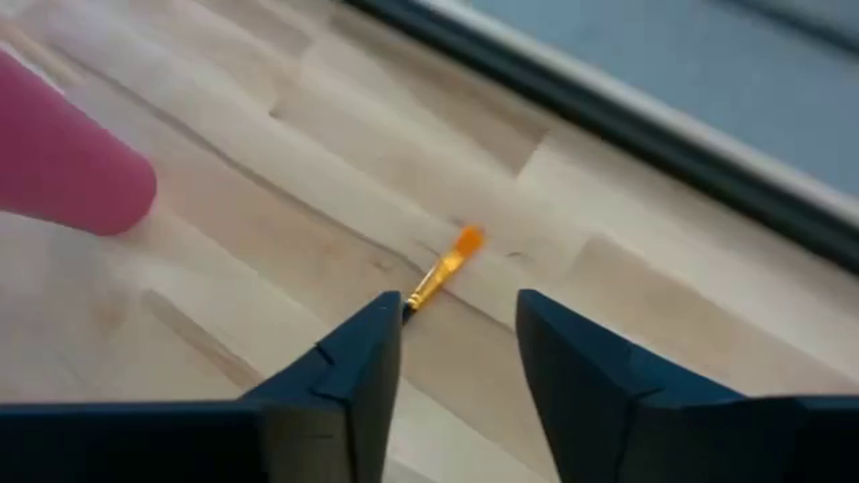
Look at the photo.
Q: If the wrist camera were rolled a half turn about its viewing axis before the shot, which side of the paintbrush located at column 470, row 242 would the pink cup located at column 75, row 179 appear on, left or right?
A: right
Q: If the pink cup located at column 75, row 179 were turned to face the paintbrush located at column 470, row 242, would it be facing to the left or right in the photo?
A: right
